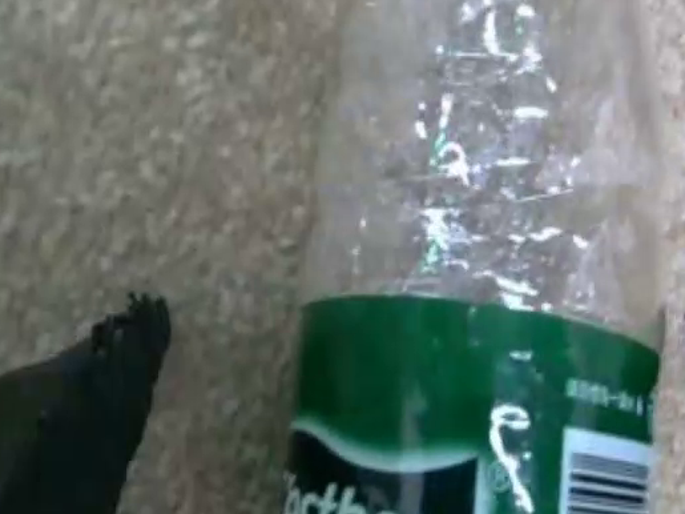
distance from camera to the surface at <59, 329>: 113 mm
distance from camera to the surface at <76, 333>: 115 mm
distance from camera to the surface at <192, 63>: 122 mm
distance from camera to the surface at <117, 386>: 101 mm
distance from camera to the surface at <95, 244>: 114 mm
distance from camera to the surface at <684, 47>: 168 mm
